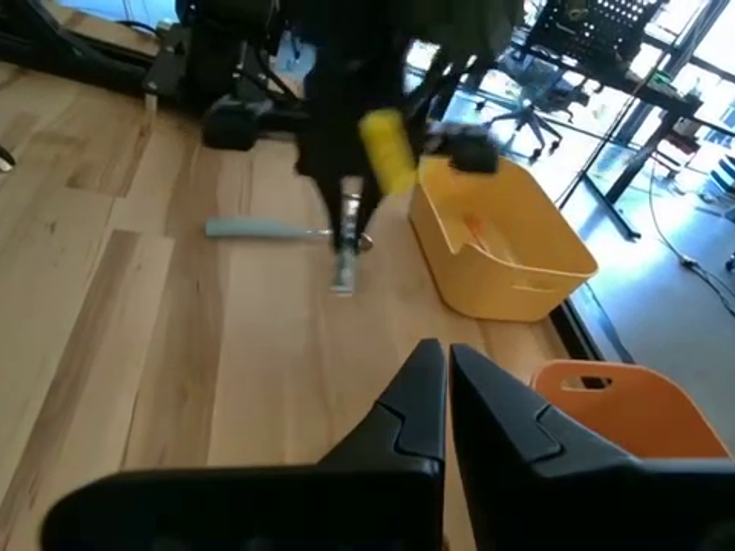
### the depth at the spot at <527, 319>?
47.3 centimeters

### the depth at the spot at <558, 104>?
320.5 centimeters

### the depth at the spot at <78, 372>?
30.4 centimeters

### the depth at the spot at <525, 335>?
46.8 centimeters

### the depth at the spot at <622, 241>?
285.0 centimeters

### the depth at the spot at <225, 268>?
40.6 centimeters

